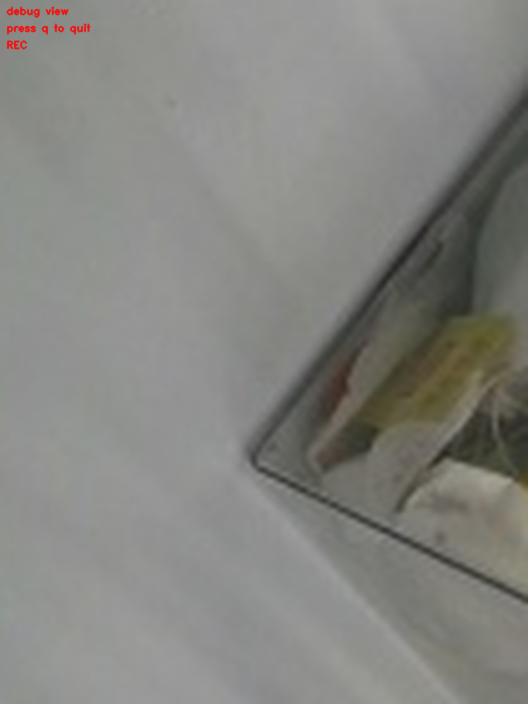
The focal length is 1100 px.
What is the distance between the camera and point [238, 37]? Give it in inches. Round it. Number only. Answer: 8
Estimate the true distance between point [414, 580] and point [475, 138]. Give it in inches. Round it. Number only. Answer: 4
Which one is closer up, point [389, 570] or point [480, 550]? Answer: point [480, 550]
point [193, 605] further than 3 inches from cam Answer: yes
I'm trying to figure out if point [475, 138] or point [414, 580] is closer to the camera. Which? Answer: point [414, 580]
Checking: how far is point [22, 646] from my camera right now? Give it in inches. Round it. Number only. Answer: 7
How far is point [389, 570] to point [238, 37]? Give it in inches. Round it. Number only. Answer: 4
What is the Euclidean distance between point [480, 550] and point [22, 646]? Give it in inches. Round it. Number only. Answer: 3
